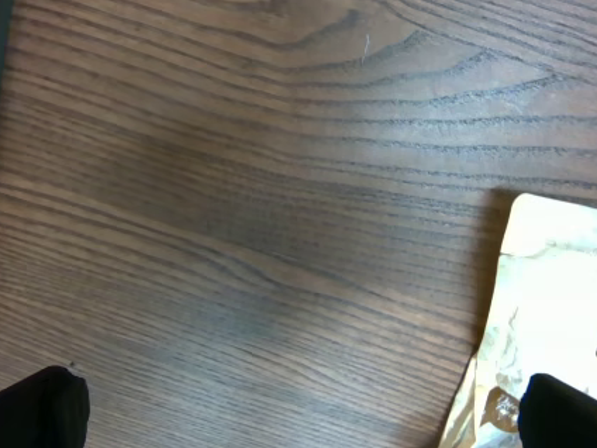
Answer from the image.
For this image, determine the depth of the surface at (580, 76). 20.6 centimeters
For this image, determine the depth of the surface at (589, 405). 7.7 centimeters
For this image, determine the depth of the surface at (33, 212). 23.7 centimeters
For this image, determine the depth of the surface at (183, 262). 23.8 centimeters
For this image, determine the depth of the surface at (106, 226). 23.7 centimeters
